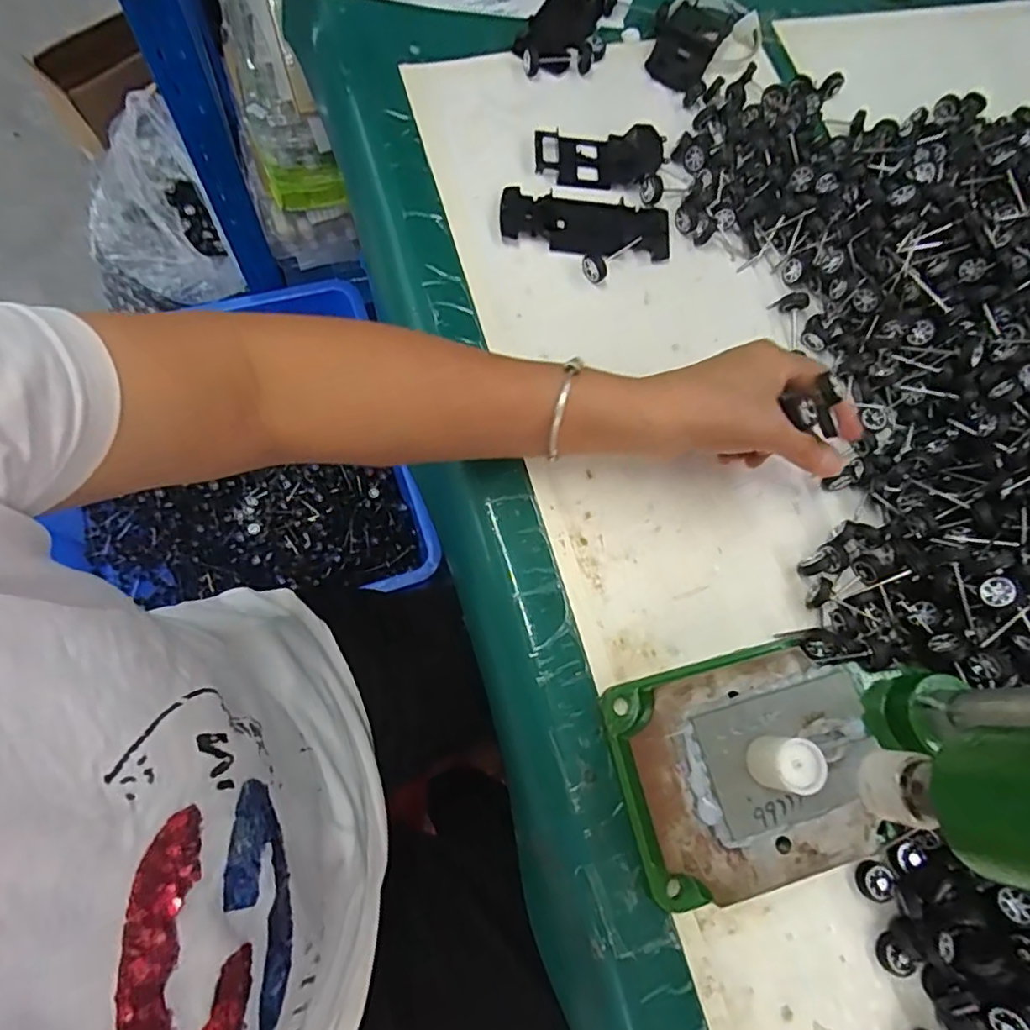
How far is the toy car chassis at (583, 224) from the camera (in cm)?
45.5
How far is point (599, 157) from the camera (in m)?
0.46
